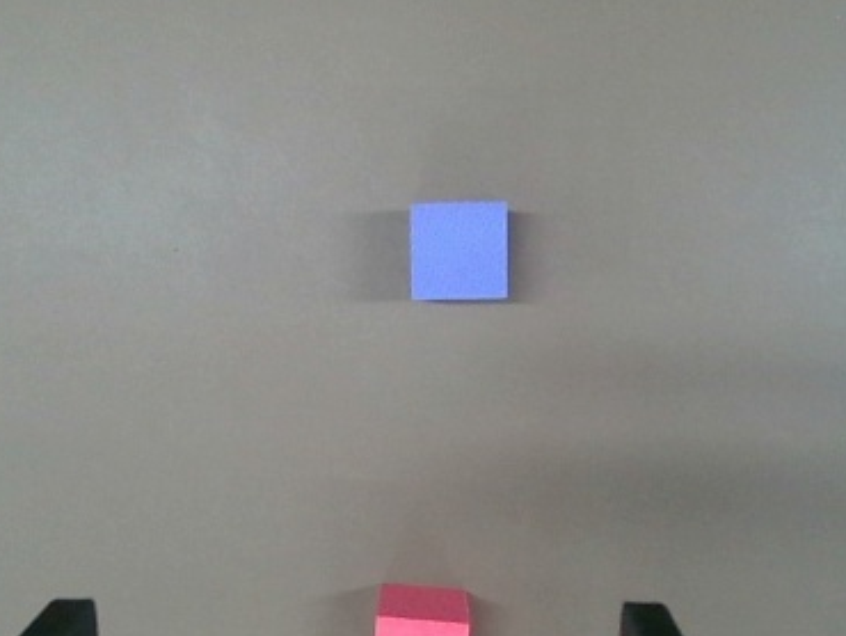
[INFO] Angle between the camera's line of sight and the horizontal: 87°
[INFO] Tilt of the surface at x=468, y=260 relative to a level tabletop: 3°
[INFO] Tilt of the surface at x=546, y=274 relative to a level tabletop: 0°
